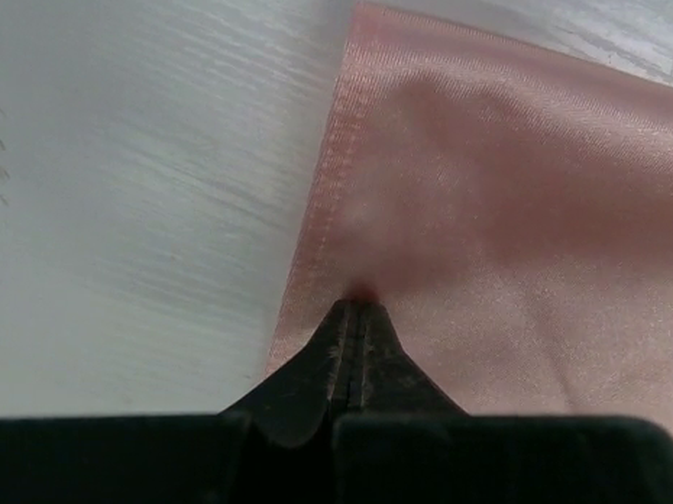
Checking: how far is the cloth at (568, 229) from my camera right now, in centimetres? Tell me briefly.
The distance between the lens and the cloth at (568, 229) is 12.9 cm.
From this vantage point, how far off is pixel (371, 483), in centimetres? Tell me briefly.
The camera is separated from pixel (371, 483) by 3.2 cm.
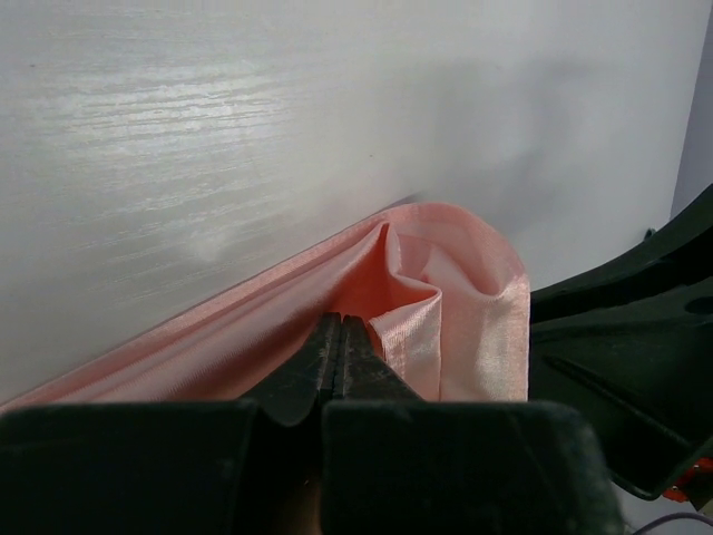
Checking: how far is the napkin at (468, 301) from my camera right now, in centimetres? Tell me briefly.
The distance between the lens and the napkin at (468, 301) is 14.1 cm.
From this vantage point, how far off is pixel (165, 50), in centimetres? Tell me briefly.
The camera is separated from pixel (165, 50) by 10.3 cm.
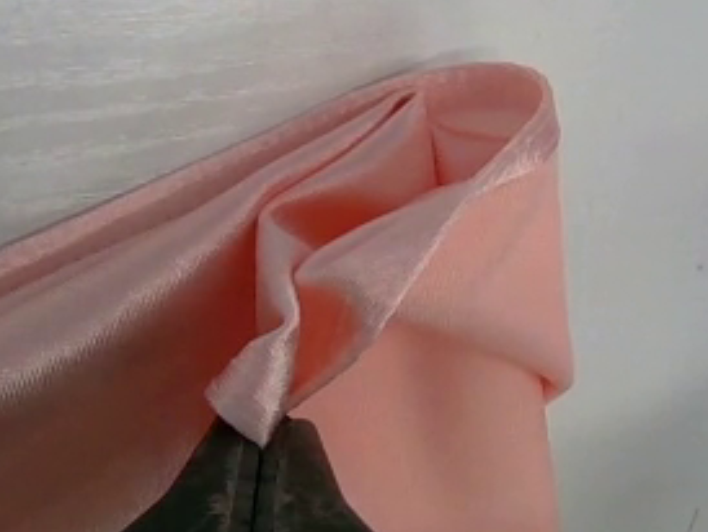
Checking: how far is pixel (96, 326) from my camera right now, in centimetres? Tell me briefly.
The distance between the lens and pixel (96, 326) is 14.5 cm.
From this vantage point, how far off is pixel (549, 76), in centimetres? Tell me briefly.
The camera is separated from pixel (549, 76) by 19.0 cm.
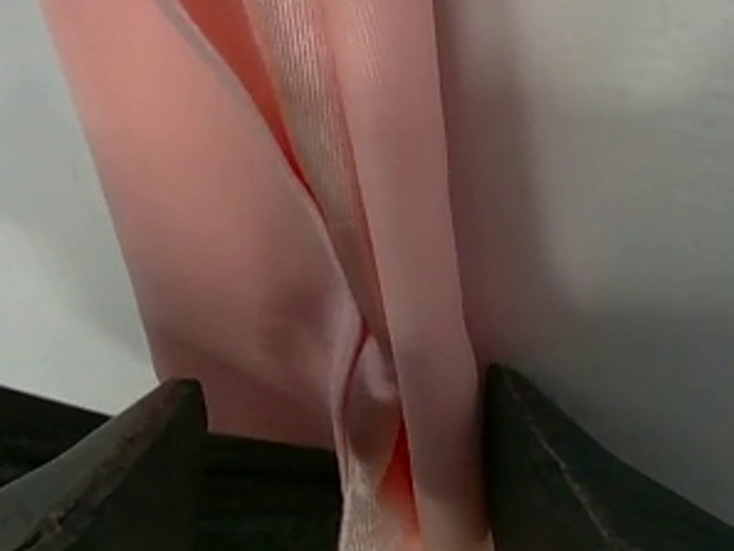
Checking: how far is the strip at (300, 40) from my camera right now, in centimetres? Tell me briefly.
The distance between the lens and the strip at (300, 40) is 12.4 cm.
From this vantage point, how far off is pixel (470, 137), in centimetres? Tell me briefly.
The camera is separated from pixel (470, 137) by 13.3 cm.
